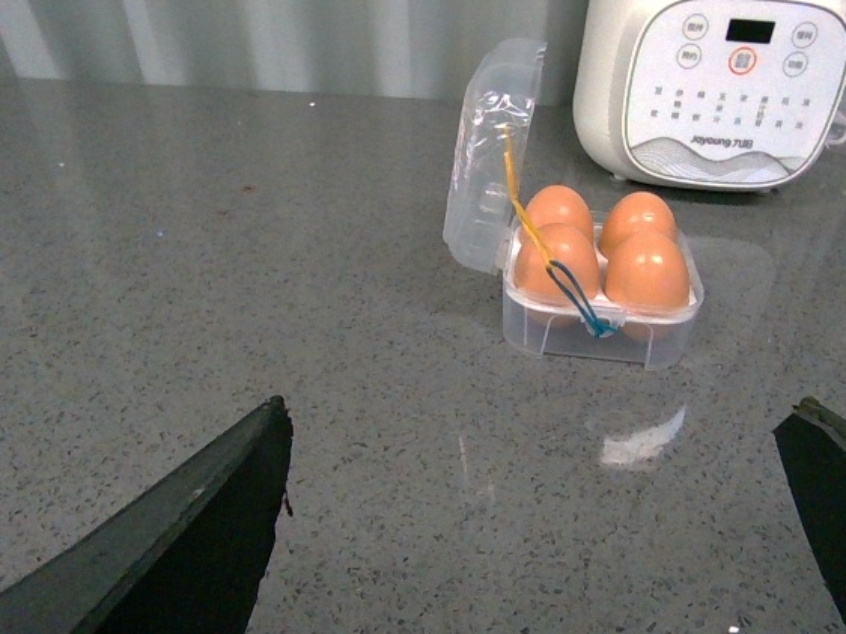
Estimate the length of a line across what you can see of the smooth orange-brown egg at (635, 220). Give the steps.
Real span ≈ 3.8 cm
Edge pixels: (602, 229), (671, 211)
Span in pixels = √((671 − 602)² + (229 − 211)²) = 71 px
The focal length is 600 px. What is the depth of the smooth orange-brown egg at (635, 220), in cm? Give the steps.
Depth = focal length × real span ÷ span in pixels = 600 × 3.8 ÷ 71 = 32.1 cm
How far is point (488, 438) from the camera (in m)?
0.262
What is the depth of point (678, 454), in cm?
26.0
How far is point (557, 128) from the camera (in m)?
0.649
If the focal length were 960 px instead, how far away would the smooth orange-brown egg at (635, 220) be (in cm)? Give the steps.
Depth = focal length × real span ÷ span in pixels = 960 × 3.8 ÷ 71 = 51.4 cm
